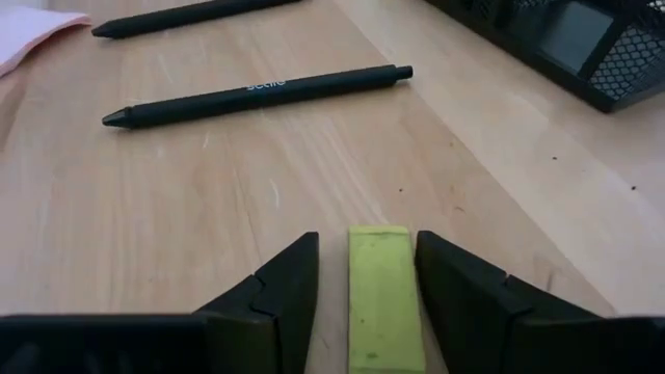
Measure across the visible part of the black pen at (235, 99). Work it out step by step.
Real span ≈ 13.4 cm
Opposite edges: (103, 122), (411, 70)
Span in the image = √((411 - 103)² + (122 - 70)²) = 312 px
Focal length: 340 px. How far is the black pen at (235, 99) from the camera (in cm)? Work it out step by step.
Depth = focal length · real span / span in the image = 340 · 13.4 / 312 = 14.6 cm
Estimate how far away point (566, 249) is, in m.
0.105
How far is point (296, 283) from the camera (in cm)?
7.1
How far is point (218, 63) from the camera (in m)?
0.168
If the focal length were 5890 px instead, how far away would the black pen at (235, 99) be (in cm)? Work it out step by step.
Depth = focal length · real span / span in the image = 5890 · 13.4 / 312 = 253.0 cm
